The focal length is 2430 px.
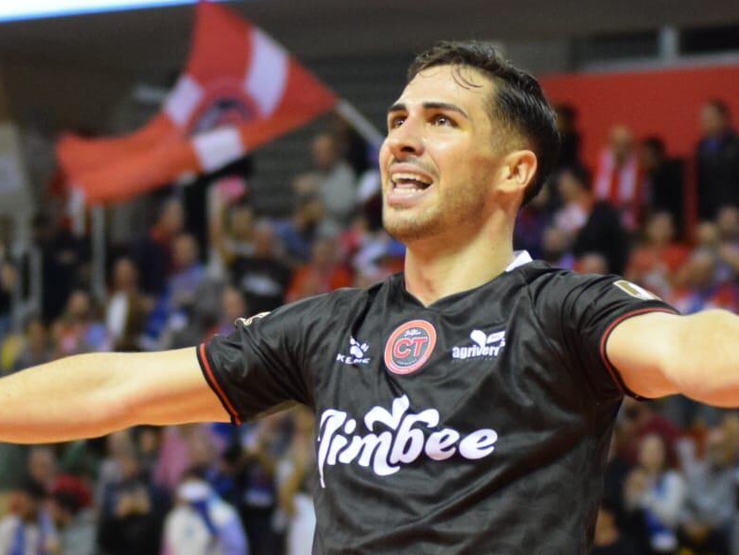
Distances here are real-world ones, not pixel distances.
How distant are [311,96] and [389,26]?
404 centimetres

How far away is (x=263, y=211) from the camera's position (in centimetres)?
2575

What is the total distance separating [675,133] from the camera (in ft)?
80.3

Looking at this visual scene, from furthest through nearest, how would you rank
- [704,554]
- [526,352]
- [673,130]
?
1. [673,130]
2. [704,554]
3. [526,352]

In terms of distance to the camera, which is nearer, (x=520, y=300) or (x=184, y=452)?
(x=520, y=300)

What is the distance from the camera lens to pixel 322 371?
4.29 m

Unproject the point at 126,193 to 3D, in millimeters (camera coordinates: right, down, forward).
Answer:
(-1906, -657, 19164)

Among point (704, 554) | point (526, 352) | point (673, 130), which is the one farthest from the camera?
point (673, 130)

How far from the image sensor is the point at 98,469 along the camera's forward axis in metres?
19.4

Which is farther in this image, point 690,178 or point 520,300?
point 690,178

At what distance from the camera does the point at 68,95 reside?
24913 millimetres

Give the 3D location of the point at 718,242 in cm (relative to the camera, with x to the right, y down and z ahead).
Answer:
(257, -26, 1780)

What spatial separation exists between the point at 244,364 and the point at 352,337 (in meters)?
0.22

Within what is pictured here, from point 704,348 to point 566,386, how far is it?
38 cm

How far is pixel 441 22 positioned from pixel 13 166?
15.5ft

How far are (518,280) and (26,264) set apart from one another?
733 inches

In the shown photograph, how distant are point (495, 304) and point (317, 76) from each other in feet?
72.8

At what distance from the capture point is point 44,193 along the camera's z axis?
2436 cm

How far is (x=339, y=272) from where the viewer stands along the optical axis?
19.4 metres

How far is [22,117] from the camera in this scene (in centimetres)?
2424

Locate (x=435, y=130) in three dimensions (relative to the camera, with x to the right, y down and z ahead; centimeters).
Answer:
(11, -25, 418)

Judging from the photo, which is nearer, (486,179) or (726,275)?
(486,179)

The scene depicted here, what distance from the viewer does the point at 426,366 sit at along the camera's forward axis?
4.09m
